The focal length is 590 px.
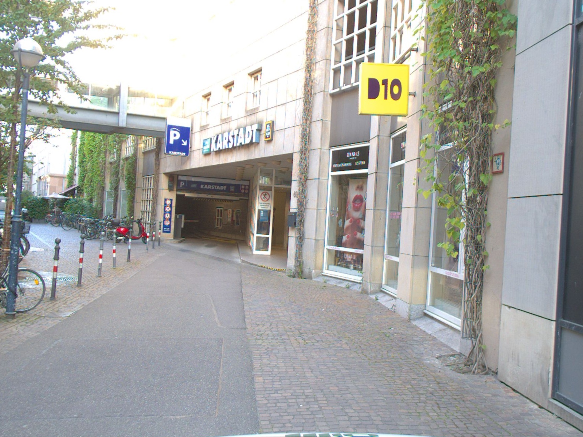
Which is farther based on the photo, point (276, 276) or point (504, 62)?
point (276, 276)

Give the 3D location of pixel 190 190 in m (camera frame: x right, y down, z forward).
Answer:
(-5.07, -1.33, 29.53)

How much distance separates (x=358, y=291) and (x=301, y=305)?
8.45 feet

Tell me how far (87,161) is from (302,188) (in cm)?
3619

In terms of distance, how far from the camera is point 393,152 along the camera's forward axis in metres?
12.3

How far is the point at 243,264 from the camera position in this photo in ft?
61.1

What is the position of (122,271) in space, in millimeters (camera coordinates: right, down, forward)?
(-4533, 1365, 15876)

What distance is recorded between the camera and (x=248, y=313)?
942 cm

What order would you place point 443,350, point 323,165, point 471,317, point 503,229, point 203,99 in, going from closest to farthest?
point 503,229
point 471,317
point 443,350
point 323,165
point 203,99

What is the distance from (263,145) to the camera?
1831 centimetres

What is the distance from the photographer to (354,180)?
14.6 meters

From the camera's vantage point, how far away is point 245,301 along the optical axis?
34.9 ft

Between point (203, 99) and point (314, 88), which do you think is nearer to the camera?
point (314, 88)

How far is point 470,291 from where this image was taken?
665 centimetres

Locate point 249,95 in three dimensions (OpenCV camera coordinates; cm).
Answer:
(-144, -398, 1989)

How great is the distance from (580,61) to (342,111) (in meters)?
10.1

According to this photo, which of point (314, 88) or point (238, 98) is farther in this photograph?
point (238, 98)

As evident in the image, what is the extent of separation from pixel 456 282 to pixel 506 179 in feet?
9.26

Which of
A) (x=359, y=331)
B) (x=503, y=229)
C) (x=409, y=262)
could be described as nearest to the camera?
(x=503, y=229)

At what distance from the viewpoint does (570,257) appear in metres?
4.77

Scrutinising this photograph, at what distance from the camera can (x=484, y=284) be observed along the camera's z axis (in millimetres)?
6506

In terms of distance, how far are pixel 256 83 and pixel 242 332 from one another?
43.9 ft

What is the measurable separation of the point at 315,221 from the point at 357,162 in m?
2.00
